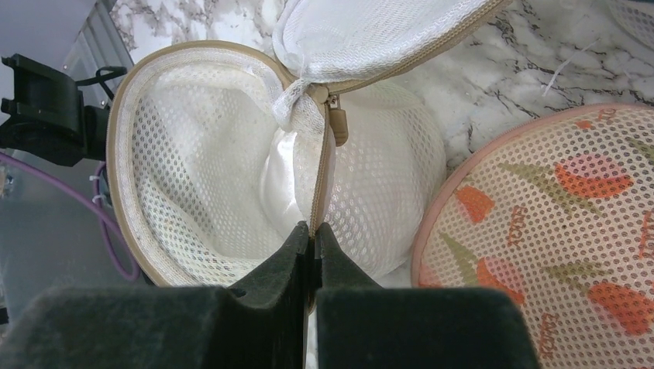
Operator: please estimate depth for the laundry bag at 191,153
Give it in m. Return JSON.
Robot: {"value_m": 0.222}
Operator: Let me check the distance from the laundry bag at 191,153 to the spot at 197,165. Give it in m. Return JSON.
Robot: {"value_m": 0.009}
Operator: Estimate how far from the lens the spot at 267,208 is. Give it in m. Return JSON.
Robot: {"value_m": 0.243}
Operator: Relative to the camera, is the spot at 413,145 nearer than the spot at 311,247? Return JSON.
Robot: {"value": false}
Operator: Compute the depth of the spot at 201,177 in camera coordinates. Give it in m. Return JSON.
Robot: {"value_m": 0.226}
